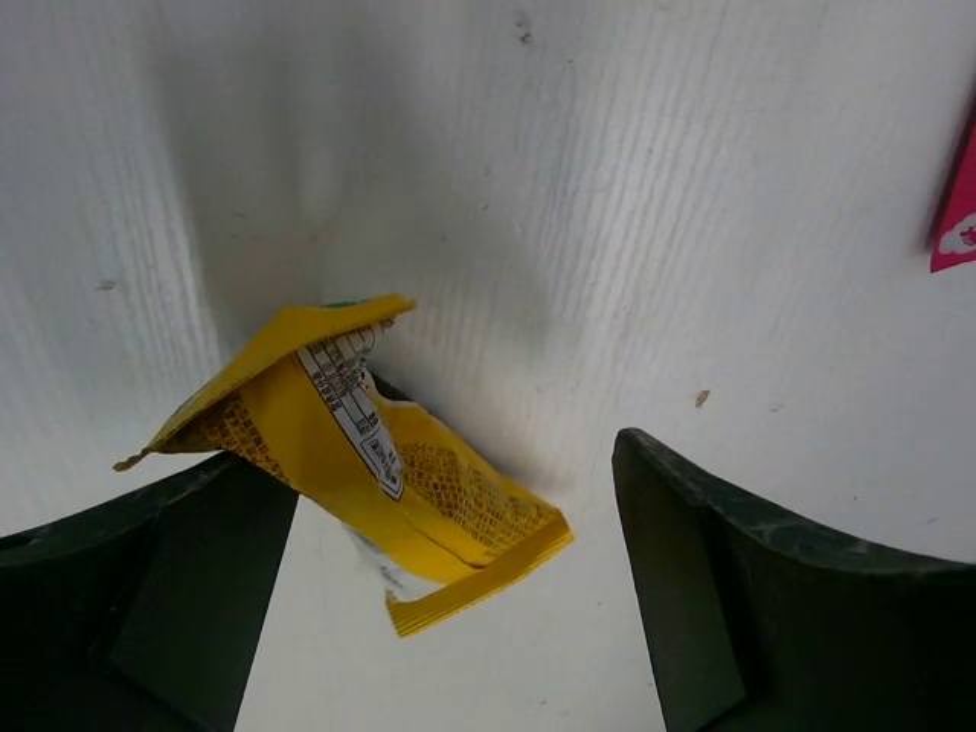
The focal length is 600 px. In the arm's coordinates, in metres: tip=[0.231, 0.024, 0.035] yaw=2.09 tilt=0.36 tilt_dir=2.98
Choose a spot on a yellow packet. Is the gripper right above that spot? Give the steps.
Yellow packet: at (452, 532)
Going straight down, the gripper lands at: (447, 416)
Offset right in the picture ≈ -0.004 m
Offset up in the picture ≈ -0.019 m
Picture right, in the arm's axes = (cos(yaw), sin(yaw)) = (cos(2.09), sin(2.09)) = (-0.496, 0.868)
Picture up, in the arm's axes = (-sin(yaw), cos(yaw)) = (-0.868, -0.496)
Move = offset right × picture right + offset up × picture up = -0.004 × (-0.496, 0.868) + (-0.019) × (-0.868, -0.496) = (0.018, 0.006) m
Goal = tip + move = (0.231, 0.024) + (0.018, 0.006) = (0.249, 0.030) m
Distance to move = √(0.018² + 0.006²) = 0.019 m
Lined up (within 0.02 m)? 0.019 < 0.02, so yes
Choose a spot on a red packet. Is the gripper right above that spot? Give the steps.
Red packet: at (953, 250)
Going straight down, the gripper lands at: (447, 416)
Offset right in the picture ≈ 0.143 m
Offset up in the picture ≈ 0.032 m
Picture right, in the arm's axes = (cos(yaw), sin(yaw)) = (cos(2.09), sin(2.09)) = (-0.496, 0.868)
Picture up, in the arm's axes = (-sin(yaw), cos(yaw)) = (-0.868, -0.496)
Move = offset right × picture right + offset up × picture up = 0.143 × (-0.496, 0.868) + 0.032 × (-0.868, -0.496) = (-0.099, 0.108) m
Goal = tip + move = (0.231, 0.024) + (-0.099, 0.108) = (0.132, 0.132) m
Distance to move = √((-0.099)² + 0.108²) = 0.147 m
Lined up (within 0.02 m)? 0.147 ≥ 0.02, so no
